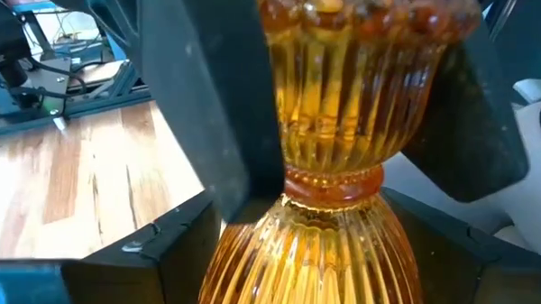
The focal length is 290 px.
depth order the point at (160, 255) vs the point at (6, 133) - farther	The point at (6, 133)
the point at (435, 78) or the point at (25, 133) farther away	The point at (25, 133)
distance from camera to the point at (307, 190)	7.0 cm
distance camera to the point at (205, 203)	9.0 cm
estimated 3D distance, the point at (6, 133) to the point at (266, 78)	55.5 cm
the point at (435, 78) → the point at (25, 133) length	54.9 cm
